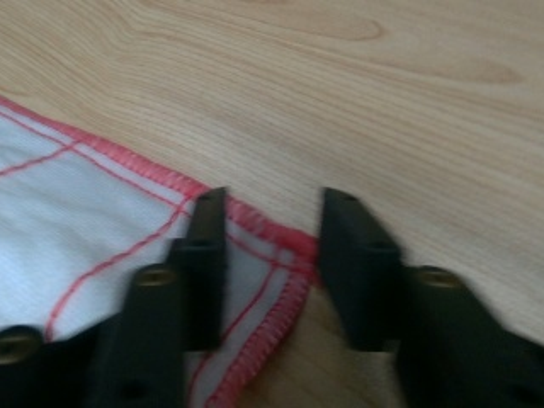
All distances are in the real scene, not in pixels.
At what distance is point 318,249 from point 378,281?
0.027 meters

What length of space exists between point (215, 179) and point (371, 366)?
72 millimetres

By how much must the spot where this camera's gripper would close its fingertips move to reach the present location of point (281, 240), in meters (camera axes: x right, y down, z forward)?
(0.005, 0.003, 0.002)

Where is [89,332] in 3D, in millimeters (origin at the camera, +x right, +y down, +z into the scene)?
(-33, 23, 63)

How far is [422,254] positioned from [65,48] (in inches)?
6.17

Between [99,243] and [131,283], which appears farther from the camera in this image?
[99,243]

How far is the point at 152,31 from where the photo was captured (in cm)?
15.0

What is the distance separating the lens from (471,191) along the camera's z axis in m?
0.122

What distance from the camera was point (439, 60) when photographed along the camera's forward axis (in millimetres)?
143

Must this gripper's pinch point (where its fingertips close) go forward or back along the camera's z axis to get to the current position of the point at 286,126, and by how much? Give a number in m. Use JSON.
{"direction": "forward", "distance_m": 0.019}

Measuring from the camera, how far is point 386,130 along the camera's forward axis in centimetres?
13.1

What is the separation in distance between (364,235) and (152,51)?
0.118 meters

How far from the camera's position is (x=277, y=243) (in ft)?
0.376

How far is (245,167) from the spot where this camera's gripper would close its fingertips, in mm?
25

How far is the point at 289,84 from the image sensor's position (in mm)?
139

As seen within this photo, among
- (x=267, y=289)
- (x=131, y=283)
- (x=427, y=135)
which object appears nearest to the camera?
(x=131, y=283)

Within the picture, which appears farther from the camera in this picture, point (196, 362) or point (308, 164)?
point (308, 164)

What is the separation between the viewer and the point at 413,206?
12.0 centimetres

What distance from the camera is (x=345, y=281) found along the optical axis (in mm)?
79

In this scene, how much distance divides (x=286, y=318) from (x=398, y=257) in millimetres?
44

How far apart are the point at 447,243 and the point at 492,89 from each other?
0.063 m

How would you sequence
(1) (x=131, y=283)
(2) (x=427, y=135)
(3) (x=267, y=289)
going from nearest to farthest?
1. (1) (x=131, y=283)
2. (3) (x=267, y=289)
3. (2) (x=427, y=135)

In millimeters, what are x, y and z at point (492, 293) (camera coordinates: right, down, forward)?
(62, 25, 110)

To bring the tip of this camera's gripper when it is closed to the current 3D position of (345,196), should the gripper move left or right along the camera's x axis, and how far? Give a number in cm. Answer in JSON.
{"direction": "right", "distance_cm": 2.0}

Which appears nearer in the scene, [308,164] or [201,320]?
[201,320]

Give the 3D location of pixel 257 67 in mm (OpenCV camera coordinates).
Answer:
(-6, -53, 142)

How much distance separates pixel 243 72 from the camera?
141mm
